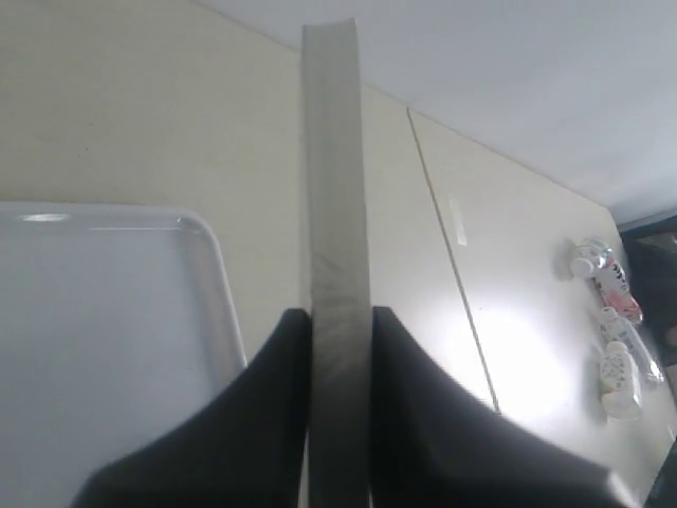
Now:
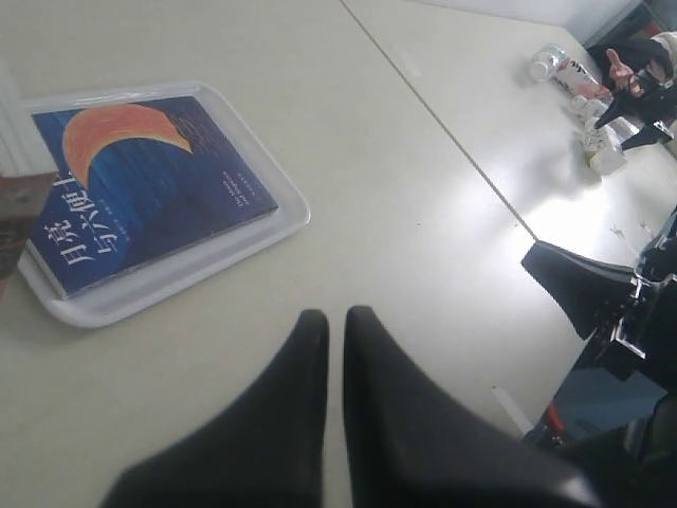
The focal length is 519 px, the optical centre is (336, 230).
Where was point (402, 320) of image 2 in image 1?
out of view
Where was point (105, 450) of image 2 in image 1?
out of view
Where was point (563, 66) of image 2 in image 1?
[605, 266]
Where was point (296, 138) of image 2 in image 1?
hidden
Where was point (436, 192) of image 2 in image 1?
hidden
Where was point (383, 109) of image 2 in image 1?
[412, 287]
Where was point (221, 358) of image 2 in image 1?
out of view
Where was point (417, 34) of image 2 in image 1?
[476, 188]
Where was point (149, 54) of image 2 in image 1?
[139, 146]
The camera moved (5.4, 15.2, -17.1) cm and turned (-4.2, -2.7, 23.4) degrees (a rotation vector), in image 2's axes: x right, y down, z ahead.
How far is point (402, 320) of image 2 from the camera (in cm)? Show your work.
Match in image 1: out of view, so can't triangulate
Depth by eye: about 51.8 cm
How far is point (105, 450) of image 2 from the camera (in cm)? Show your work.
Match in image 1: out of view, so can't triangulate
Depth by eye: about 31.3 cm
